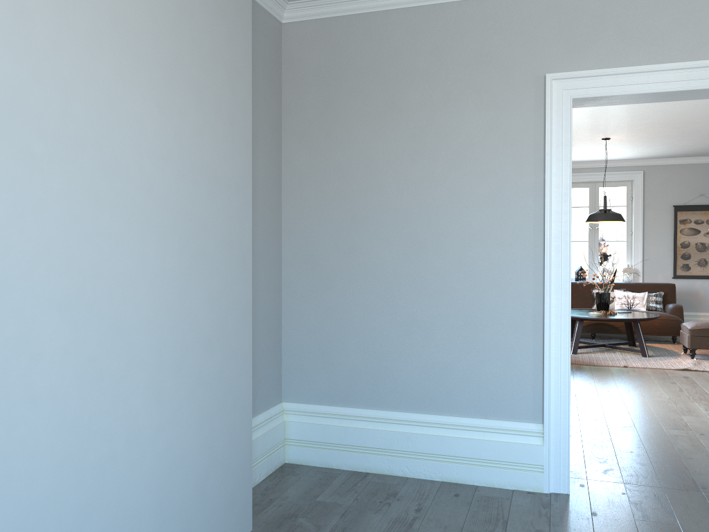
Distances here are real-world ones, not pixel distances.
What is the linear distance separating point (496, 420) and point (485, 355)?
14.2 inches

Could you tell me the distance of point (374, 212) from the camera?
3.55 meters

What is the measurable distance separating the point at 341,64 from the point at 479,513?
2.55m

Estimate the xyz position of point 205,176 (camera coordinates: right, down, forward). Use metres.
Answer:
(-0.58, -0.33, 2.41)

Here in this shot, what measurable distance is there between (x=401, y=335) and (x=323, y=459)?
0.88 m

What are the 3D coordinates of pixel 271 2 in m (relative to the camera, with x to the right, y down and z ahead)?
(-0.48, -1.48, 3.51)

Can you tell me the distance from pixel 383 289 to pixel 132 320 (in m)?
1.78

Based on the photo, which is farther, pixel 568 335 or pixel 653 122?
pixel 653 122

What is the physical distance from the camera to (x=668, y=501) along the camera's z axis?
3137 millimetres

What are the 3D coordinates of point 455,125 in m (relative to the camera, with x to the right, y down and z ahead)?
(0.56, -0.76, 3.39)

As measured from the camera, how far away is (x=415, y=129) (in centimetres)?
347

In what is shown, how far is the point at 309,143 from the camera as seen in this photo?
3.67 m

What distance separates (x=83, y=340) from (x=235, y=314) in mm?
895

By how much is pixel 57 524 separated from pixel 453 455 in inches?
86.3

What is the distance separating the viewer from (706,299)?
30.9 ft

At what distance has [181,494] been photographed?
227cm

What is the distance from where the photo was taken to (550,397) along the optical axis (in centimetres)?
323

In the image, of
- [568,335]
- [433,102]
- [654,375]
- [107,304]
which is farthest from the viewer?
[654,375]

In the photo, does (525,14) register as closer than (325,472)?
Yes

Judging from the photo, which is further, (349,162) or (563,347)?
(349,162)

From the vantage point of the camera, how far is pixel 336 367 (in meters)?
3.63

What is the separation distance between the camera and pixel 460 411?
3.41 metres

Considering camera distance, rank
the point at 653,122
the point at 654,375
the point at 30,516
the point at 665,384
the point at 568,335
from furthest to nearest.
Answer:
the point at 653,122, the point at 654,375, the point at 665,384, the point at 568,335, the point at 30,516
